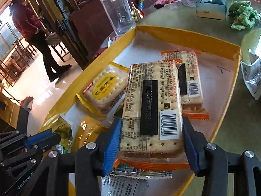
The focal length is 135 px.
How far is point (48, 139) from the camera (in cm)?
13.7
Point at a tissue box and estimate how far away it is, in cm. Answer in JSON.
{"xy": [212, 5], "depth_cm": 28.9}
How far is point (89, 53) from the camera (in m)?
1.194
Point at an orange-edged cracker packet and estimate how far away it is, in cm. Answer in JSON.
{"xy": [152, 100], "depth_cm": 12.4}
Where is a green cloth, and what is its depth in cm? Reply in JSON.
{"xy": [242, 15], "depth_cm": 25.7}
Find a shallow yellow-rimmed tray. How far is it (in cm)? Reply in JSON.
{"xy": [195, 38], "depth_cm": 22.4}
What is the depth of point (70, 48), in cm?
108.1
